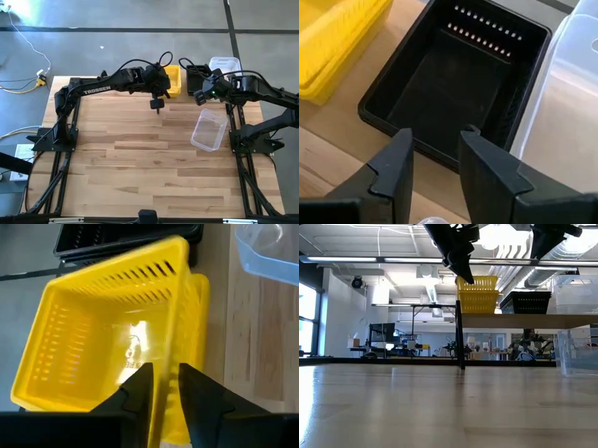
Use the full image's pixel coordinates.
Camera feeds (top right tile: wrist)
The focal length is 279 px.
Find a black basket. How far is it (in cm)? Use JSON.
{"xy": [461, 78], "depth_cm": 28.5}
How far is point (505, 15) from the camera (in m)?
0.26
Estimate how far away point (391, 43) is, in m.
0.31
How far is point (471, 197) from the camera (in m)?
0.09
